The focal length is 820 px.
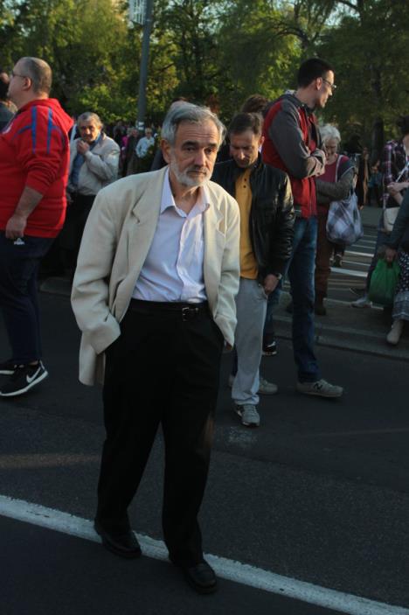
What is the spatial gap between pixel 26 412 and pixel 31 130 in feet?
5.60

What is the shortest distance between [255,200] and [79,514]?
6.88 ft

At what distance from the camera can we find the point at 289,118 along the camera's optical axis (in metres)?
5.18

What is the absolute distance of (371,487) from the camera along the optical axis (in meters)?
4.31

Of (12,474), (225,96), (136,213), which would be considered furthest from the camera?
(225,96)

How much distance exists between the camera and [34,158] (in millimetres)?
4980

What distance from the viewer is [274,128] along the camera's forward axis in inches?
206

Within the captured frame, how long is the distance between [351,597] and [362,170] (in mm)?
10757

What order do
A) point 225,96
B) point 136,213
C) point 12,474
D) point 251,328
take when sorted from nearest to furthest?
point 136,213 < point 12,474 < point 251,328 < point 225,96

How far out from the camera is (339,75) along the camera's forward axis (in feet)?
96.4

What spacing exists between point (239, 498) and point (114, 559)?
2.82 feet

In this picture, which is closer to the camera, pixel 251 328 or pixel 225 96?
pixel 251 328

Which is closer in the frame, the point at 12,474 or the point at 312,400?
the point at 12,474

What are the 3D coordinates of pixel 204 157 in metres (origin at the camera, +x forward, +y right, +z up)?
(3.06, 0.00, 0.56)

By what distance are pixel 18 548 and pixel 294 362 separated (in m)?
3.59

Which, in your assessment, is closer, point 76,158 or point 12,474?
point 12,474

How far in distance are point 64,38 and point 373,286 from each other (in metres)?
50.4

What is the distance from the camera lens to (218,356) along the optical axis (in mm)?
3271

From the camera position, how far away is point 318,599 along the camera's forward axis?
3178mm

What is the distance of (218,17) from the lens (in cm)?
3784

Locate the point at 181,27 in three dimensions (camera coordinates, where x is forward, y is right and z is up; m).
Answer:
(36.84, -1.04, 12.57)

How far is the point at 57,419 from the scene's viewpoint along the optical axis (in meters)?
4.93

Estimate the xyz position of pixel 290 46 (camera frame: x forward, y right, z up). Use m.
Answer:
(39.50, 4.15, 12.54)
